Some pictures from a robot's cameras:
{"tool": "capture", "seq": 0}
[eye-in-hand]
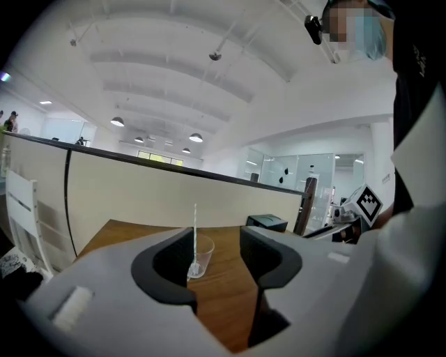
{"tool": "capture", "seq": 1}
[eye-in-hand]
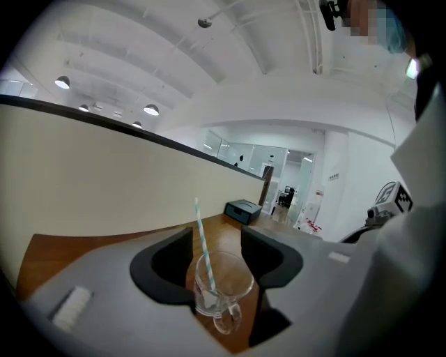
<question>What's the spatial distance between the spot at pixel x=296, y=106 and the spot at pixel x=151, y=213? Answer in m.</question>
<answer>2.41 metres.</answer>
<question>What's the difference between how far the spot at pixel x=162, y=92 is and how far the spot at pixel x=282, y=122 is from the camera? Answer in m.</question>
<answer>1.35 metres.</answer>
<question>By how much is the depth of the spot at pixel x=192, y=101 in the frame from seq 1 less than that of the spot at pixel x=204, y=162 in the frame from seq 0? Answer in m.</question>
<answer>2.75 metres.</answer>
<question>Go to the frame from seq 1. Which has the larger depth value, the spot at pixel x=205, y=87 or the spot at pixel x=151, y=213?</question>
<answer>The spot at pixel x=205, y=87.</answer>
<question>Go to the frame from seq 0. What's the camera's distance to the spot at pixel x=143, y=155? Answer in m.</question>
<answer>4.97 metres.</answer>
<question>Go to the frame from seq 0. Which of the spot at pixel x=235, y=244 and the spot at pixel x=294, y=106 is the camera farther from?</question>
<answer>The spot at pixel x=294, y=106.</answer>
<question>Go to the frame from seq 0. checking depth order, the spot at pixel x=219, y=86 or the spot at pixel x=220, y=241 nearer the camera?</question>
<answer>The spot at pixel x=220, y=241.</answer>
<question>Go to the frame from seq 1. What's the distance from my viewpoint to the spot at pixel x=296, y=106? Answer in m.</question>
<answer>1.46 metres.</answer>
